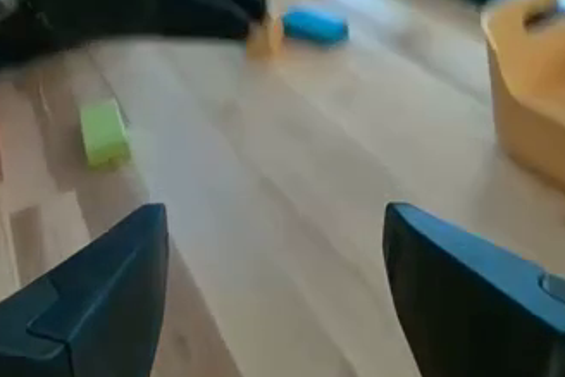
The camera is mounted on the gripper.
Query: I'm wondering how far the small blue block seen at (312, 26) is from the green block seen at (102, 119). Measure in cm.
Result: 19.3 centimeters
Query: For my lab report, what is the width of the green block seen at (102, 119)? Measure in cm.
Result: 3.1 centimeters
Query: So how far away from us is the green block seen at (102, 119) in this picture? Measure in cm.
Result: 41.3 centimeters
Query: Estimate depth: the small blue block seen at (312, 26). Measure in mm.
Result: 477 millimeters
